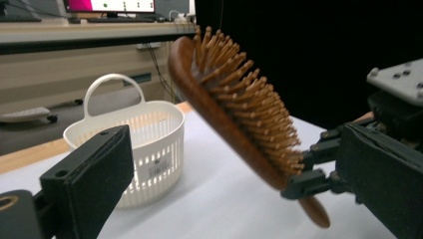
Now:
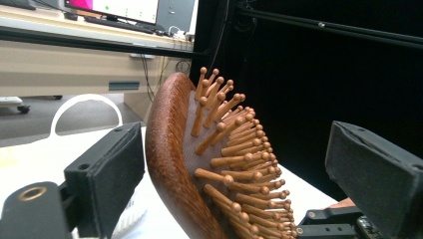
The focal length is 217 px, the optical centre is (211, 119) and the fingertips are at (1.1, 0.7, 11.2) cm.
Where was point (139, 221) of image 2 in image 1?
[177, 183]
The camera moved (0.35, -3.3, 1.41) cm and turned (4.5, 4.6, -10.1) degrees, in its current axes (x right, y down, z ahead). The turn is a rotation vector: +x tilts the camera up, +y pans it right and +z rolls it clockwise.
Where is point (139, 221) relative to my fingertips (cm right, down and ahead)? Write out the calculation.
Match in image 1: (177, 183)
Lens distortion: small
Corrected for the turn = (177, 183) rotated by (-4.5, -4.6, 10.1) degrees = (145, 194)
Disparity in y = 194 - 221 = -27 px
Pixels from centre = 194 - 119 = 75 px
Depth = (focal length * move down - pixels from centre * move ahead) / disparity = (217 * (-3.3) - 75 * 1.41) / (-27) = (-716.1 - 105.75) / (-27) = -821.85 / (-27) = 30.4 cm
Right of the camera ~ -10.2 cm
Down from the camera ~ 14.5 cm
Offset = (right, down, depth) - fingertips = (-10.2, 14.5, 30.4) - (1.1, 0.7, 11.2) = (-11.3, 13.8, 19.2) cm
Between the fingers? no
